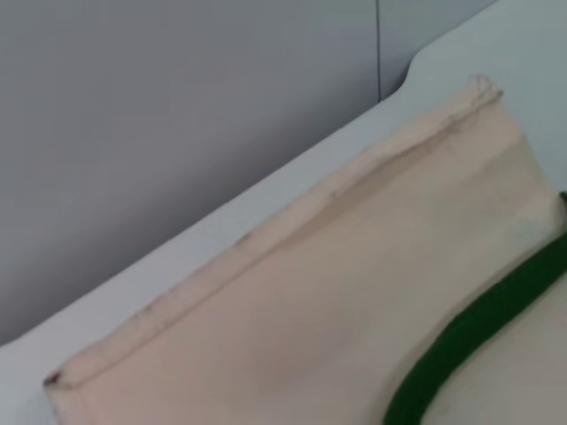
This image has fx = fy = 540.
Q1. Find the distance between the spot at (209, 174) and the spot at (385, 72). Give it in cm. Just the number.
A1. 16.7

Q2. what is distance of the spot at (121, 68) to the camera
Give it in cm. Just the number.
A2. 29.6

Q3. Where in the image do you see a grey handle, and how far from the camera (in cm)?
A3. Not in the image.

